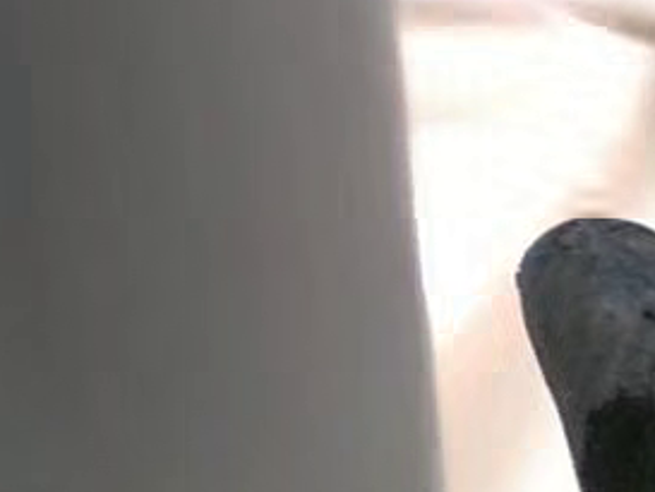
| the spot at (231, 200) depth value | 5 cm |
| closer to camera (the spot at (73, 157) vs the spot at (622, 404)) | the spot at (73, 157) |
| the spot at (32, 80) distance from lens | 4 cm |
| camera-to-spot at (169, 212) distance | 5 cm |
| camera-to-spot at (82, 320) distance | 8 cm |
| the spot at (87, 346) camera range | 8 cm |
